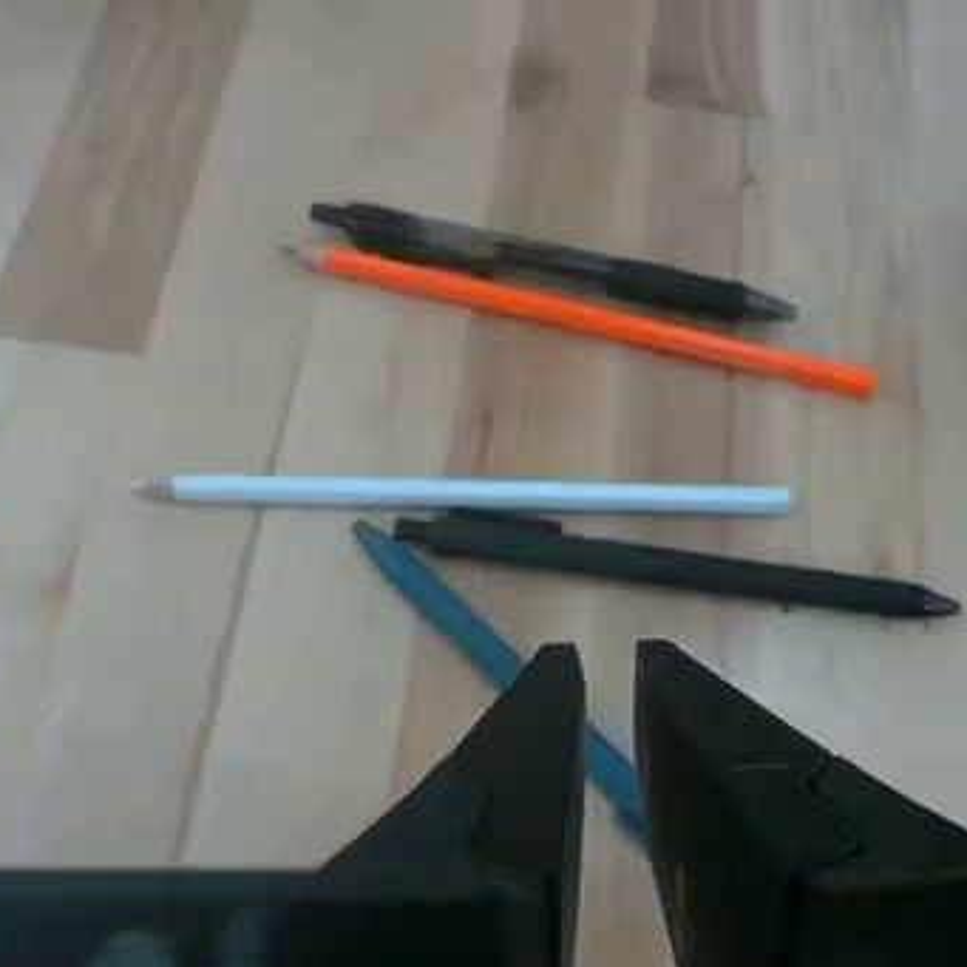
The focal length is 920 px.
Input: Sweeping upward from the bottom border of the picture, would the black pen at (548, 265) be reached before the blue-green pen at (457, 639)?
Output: No
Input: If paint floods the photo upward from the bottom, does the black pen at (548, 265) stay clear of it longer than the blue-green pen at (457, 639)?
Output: Yes
